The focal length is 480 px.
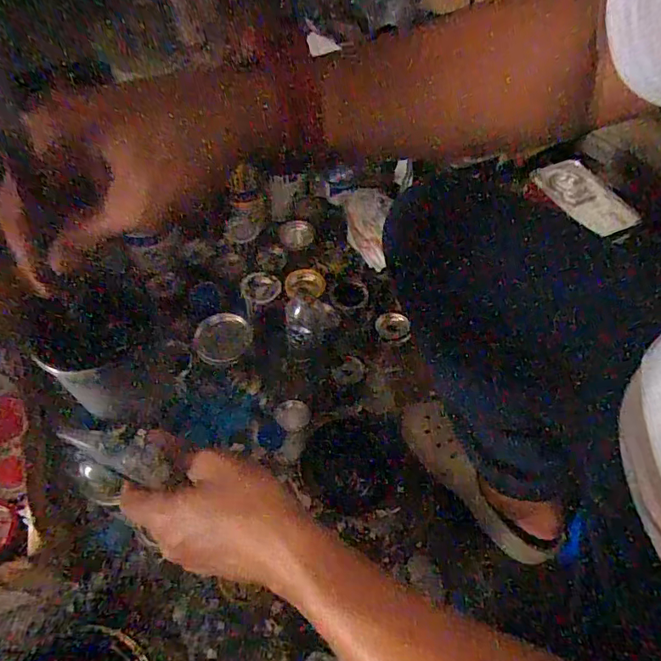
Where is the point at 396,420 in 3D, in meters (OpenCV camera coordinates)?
(0.107, 0.146, 0.771)

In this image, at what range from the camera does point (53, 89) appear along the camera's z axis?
25.44 inches

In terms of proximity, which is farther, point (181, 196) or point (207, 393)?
point (181, 196)

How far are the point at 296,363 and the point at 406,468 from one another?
0.245 meters

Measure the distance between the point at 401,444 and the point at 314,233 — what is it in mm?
421

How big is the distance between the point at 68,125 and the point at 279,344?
1.478ft

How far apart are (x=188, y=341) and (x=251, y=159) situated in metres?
0.319

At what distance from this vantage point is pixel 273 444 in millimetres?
762

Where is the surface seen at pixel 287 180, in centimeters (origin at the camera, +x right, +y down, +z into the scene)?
(-7.5, -26.4, 83.9)

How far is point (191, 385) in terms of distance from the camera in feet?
2.545

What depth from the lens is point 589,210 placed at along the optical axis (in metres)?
0.742

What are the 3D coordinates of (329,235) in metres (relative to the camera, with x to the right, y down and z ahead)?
(-0.002, -0.179, 0.900)

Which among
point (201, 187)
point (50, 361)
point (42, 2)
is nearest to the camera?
point (42, 2)

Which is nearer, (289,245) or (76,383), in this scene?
(76,383)

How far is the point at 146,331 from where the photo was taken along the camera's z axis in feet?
2.487

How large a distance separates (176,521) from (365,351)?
527 mm

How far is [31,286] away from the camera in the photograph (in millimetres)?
736

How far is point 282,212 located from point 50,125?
0.386 metres

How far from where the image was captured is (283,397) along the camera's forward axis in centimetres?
79.3

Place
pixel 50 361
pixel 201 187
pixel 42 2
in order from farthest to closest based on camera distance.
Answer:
pixel 201 187
pixel 50 361
pixel 42 2

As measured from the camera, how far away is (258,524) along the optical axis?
29.4 cm

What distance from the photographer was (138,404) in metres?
0.752

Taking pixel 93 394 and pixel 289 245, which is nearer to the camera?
pixel 93 394
